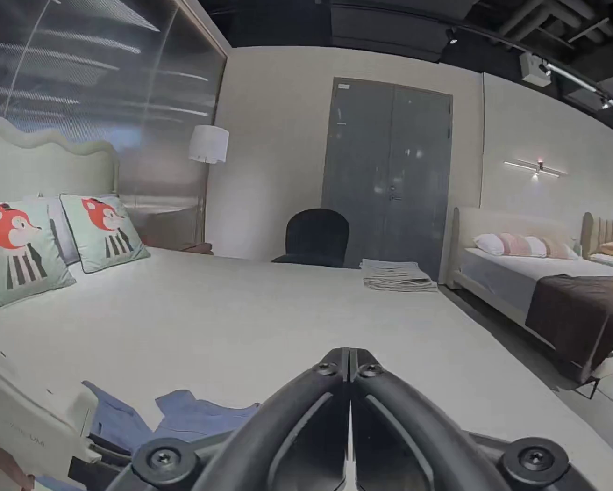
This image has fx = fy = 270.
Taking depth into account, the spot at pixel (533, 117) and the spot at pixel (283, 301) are 3.8 metres apart.
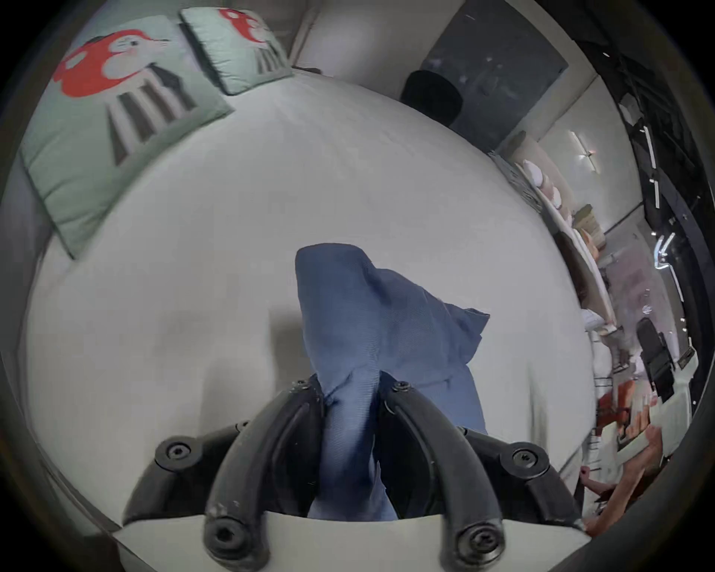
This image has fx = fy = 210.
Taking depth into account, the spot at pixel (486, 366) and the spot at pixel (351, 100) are 0.8 metres apart.
